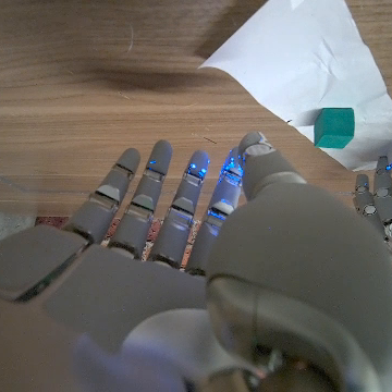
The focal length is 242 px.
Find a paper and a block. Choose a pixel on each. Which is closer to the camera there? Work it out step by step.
Paper: at (308, 65), depth ≈ 18.5 cm
Block: at (332, 126), depth ≈ 22.5 cm
Comparison: 18.5 < 22.5
Closer: paper
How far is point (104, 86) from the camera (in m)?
0.215
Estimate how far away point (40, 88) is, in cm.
22.1
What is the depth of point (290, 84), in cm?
20.3
